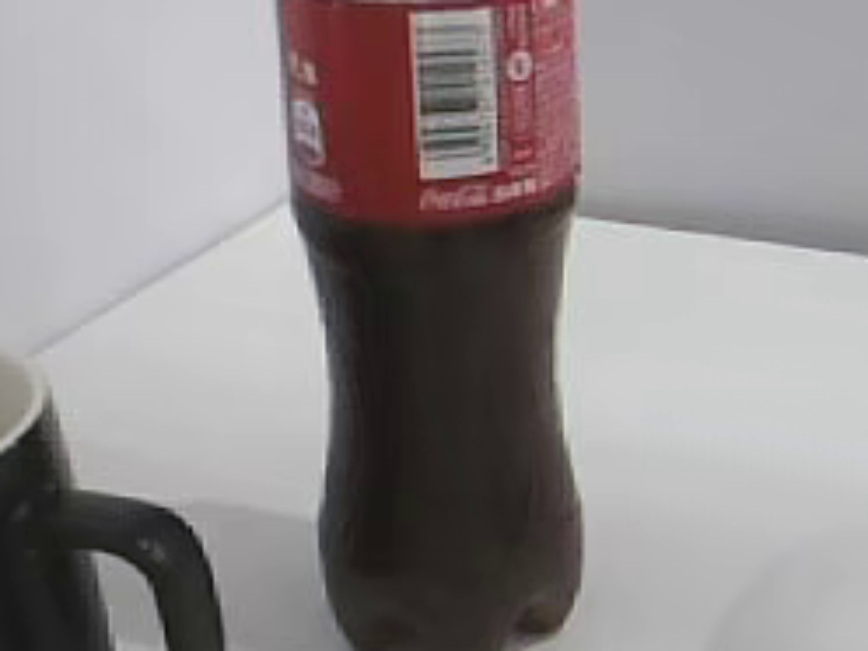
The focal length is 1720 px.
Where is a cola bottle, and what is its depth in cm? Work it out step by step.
Location: (435, 295)
Edge pixels: (292, 198), (575, 188)
Apparent span = √((575 − 292)² + (198 − 188)²) = 283 px
Physical span ≈ 5.9 cm
Distance = focal length × physical span ÷ apparent span = 1720 × 5.9 ÷ 283 = 35.9 cm
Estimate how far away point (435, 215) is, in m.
0.35
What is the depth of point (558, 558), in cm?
40.3
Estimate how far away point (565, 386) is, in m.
0.54
